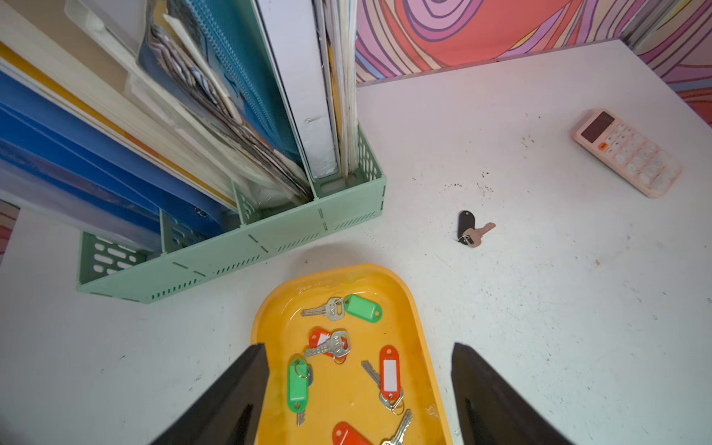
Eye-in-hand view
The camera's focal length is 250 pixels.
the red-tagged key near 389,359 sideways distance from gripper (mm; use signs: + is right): 37
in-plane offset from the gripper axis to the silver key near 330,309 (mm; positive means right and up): -33, -145
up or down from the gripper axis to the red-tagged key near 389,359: down
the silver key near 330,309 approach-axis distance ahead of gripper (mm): 165
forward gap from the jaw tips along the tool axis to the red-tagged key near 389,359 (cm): 12.4
